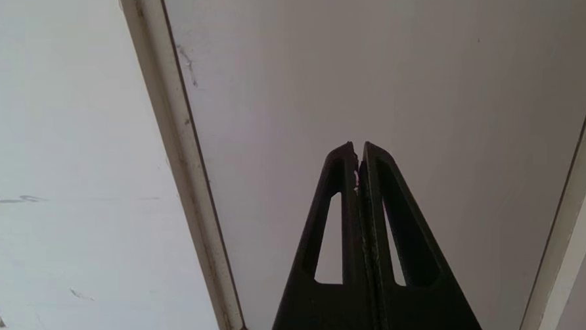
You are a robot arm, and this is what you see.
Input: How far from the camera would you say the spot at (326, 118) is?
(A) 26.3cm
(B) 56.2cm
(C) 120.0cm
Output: B
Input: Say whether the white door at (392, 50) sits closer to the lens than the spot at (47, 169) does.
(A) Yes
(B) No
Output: A
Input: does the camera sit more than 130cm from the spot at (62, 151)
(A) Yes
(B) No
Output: B
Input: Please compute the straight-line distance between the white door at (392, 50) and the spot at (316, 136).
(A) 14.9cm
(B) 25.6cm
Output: A
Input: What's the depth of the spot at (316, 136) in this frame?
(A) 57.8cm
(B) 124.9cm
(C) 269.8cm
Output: A
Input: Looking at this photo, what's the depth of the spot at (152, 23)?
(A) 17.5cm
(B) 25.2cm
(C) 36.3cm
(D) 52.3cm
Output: D
